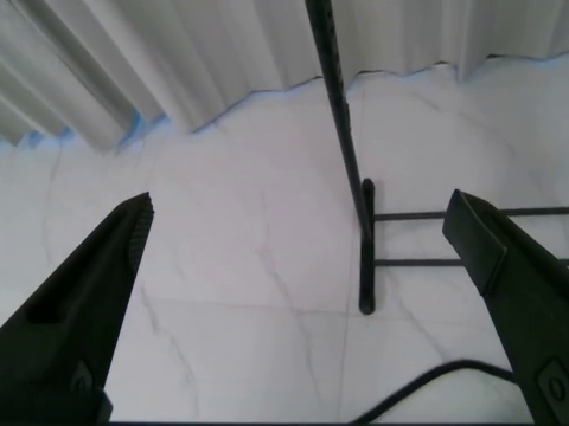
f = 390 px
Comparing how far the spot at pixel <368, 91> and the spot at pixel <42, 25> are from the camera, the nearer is the spot at pixel <42, 25>.
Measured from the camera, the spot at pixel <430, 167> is 1.15 m away.
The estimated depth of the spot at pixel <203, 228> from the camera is 1.25 m.
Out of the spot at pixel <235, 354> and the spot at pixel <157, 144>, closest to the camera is the spot at pixel <235, 354>.
